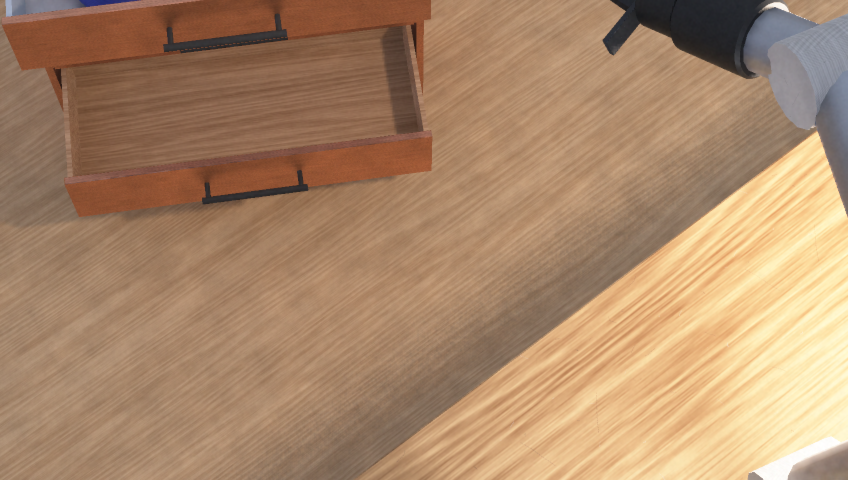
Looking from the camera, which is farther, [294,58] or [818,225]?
[294,58]

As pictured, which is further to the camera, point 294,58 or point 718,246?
point 294,58

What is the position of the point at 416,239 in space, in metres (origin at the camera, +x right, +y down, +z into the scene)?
(-0.013, -0.001, 2.694)

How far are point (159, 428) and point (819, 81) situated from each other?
1574 mm

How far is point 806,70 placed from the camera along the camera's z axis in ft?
4.02

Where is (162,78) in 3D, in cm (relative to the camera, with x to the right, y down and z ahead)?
(-43.8, -27.1, 265.0)

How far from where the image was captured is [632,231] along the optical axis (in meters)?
2.70

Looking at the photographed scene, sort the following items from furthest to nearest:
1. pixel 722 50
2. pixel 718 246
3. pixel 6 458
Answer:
pixel 6 458 > pixel 718 246 > pixel 722 50

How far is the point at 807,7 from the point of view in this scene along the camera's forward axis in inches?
113.84

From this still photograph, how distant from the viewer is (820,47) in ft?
4.05

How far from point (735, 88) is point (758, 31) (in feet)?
5.13

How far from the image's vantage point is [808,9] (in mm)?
2890

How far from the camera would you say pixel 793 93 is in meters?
1.26

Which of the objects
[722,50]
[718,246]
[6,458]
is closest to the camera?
[722,50]

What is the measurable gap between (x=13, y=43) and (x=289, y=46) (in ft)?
2.06

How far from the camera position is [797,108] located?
126.5 cm

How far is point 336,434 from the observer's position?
2.55m

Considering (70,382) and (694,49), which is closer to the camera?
(694,49)

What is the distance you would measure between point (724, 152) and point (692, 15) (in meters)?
1.48

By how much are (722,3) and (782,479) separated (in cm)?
42.4

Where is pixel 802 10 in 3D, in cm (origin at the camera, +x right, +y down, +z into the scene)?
(69.1, -41.9, 288.9)

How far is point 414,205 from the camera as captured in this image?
2.72m

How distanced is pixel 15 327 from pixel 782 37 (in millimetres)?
1690
